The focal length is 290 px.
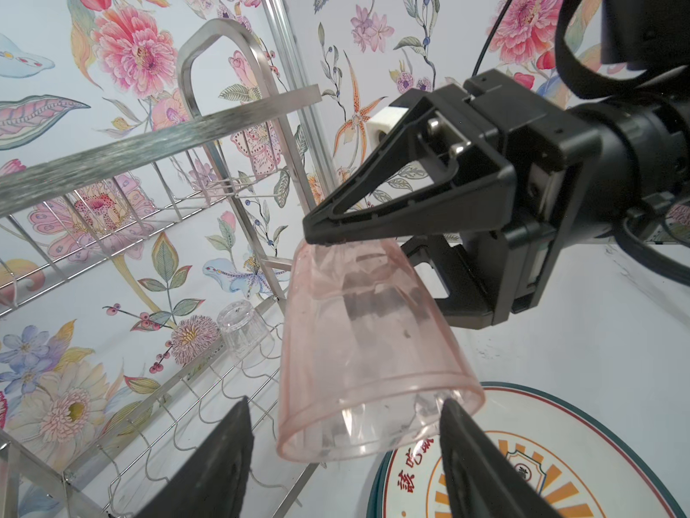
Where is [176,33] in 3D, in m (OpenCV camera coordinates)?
(-0.302, -0.377, 0.513)

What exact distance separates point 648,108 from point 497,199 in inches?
3.39

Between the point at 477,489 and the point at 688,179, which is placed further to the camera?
the point at 688,179

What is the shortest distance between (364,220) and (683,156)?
129mm

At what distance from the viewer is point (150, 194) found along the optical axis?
50.1 cm

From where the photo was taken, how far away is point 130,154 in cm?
14.3

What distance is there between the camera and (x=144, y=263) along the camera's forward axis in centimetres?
50.0

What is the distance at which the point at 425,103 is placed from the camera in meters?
0.128

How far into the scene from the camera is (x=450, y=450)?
0.088m

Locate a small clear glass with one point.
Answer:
(243,330)

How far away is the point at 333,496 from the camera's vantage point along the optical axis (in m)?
0.298

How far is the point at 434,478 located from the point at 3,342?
1.760 feet

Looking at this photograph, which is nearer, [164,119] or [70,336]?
[70,336]

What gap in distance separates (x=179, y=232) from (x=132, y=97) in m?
0.216

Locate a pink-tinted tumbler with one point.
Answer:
(363, 359)

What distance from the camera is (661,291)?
36.8 centimetres

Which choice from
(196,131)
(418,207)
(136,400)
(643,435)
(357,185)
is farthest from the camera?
(136,400)

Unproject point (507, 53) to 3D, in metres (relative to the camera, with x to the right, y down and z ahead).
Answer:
(0.273, -0.323, 0.479)

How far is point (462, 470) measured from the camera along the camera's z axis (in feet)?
0.263
